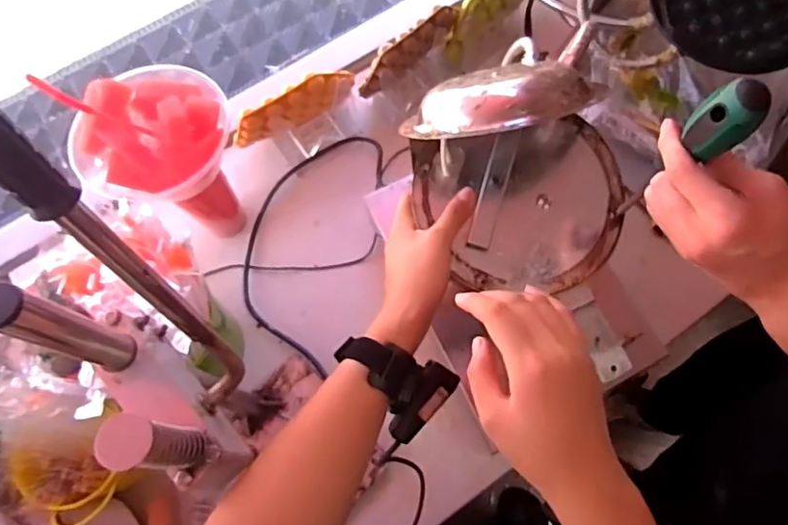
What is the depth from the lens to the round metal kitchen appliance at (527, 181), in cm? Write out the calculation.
Edges: (519, 38), (519, 289)
True size across the line of sight ≈ 22.1 cm
Size in pixels = 289 - 38 = 251 px
Focal length ≈ 580 px
Depth = focal length × true size / size in pixels = 580 × 22.1 / 251 = 51.1 cm
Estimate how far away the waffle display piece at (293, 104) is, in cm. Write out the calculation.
Edges: (233, 144), (352, 74)
True size across the line of sight ≈ 18.0 cm
Size in pixels = √((352 - 233)² + (144 - 74)²) = 138 px
Depth = focal length × true size / size in pixels = 580 × 18.0 / 138 = 75.7 cm
